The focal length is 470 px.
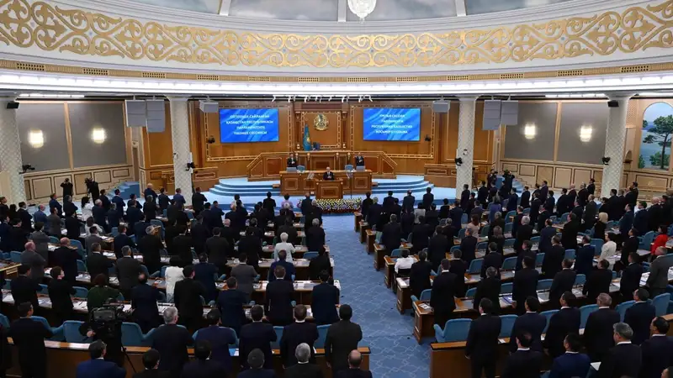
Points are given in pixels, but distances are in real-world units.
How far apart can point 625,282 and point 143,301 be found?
302 inches

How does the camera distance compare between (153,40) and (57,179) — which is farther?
(57,179)

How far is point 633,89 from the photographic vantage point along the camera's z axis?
1398 centimetres

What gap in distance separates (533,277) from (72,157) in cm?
1996

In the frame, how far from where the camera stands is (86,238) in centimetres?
1009

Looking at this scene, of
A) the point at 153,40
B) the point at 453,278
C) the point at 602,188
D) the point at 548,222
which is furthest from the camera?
the point at 602,188

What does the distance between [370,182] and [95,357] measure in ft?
54.4

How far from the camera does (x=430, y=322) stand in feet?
26.9

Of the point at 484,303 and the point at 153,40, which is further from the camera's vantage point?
the point at 153,40

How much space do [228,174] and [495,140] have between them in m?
13.2

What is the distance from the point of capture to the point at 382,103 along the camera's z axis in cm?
2411

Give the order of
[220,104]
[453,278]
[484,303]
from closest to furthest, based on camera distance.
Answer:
[484,303]
[453,278]
[220,104]

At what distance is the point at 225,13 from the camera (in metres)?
16.0

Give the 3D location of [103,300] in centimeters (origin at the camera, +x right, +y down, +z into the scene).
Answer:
(-333, 159, 675)

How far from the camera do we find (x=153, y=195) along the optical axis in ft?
48.0

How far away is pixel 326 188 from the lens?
1928 centimetres

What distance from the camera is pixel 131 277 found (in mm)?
7758

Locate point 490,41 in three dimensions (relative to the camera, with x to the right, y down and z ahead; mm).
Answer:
(4790, -4581, 14695)

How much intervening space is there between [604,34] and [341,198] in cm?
1076

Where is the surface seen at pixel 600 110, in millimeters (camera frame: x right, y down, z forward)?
(11799, -3519, 21188)

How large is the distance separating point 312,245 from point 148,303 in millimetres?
4487

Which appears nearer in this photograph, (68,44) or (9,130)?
(68,44)

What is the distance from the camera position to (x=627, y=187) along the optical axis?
2053 cm
